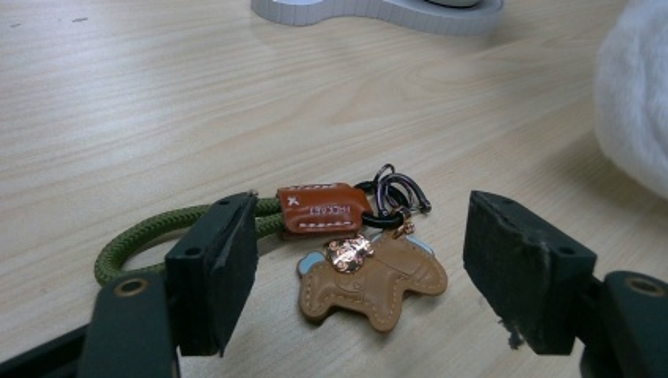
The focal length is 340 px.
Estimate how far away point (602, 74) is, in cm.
16.7
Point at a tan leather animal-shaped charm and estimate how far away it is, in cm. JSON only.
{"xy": [402, 268], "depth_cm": 13.3}
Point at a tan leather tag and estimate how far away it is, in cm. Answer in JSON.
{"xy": [323, 208], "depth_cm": 13.8}
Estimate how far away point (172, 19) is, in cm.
23.4
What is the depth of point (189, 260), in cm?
6.4
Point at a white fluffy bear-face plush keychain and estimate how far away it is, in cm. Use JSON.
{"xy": [632, 71], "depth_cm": 15.6}
